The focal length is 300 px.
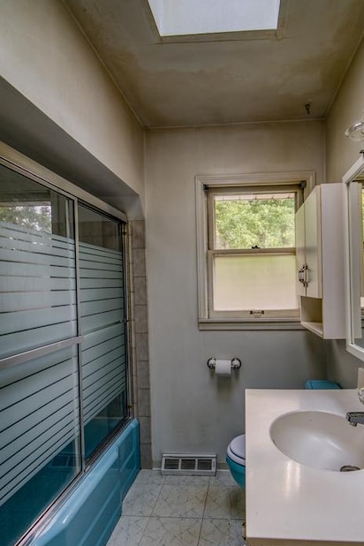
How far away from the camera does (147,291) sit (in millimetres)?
2233

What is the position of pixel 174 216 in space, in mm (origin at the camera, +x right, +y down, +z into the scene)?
(-32, -386, 2227)

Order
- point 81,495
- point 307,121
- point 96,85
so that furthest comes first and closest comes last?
point 307,121, point 96,85, point 81,495

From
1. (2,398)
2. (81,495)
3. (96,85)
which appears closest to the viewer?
(2,398)

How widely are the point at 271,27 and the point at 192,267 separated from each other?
53.1 inches

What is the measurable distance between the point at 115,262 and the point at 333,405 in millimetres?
1592

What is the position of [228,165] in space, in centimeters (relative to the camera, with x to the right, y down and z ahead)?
(35, -74, 217)

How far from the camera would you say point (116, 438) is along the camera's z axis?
1.87m

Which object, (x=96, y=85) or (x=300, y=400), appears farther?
(x=96, y=85)

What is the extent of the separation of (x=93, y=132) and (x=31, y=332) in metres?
0.98

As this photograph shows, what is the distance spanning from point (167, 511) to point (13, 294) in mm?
1516

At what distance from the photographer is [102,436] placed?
1868 millimetres

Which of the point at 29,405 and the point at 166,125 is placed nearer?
the point at 29,405

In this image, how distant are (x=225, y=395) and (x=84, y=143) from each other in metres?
1.74

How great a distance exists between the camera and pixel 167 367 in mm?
2160

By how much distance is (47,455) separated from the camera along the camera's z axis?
1.34 metres

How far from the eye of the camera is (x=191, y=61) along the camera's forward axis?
1.63 m

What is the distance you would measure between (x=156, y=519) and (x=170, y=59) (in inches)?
98.2

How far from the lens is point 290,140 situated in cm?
210

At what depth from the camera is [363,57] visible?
1399 millimetres

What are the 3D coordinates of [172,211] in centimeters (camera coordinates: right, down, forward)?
(-4, -42, 223)

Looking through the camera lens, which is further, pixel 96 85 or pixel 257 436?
pixel 96 85

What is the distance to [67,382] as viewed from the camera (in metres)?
1.54
